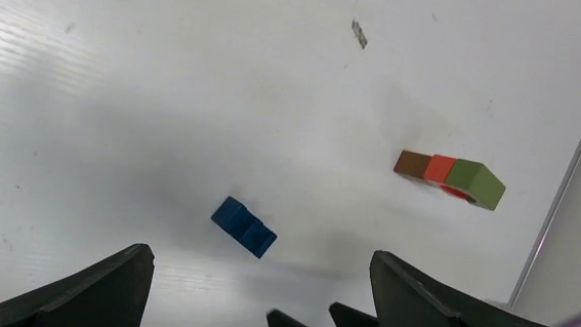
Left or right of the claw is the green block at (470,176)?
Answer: right
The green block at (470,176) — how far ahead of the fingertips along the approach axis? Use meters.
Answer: approximately 0.202 m
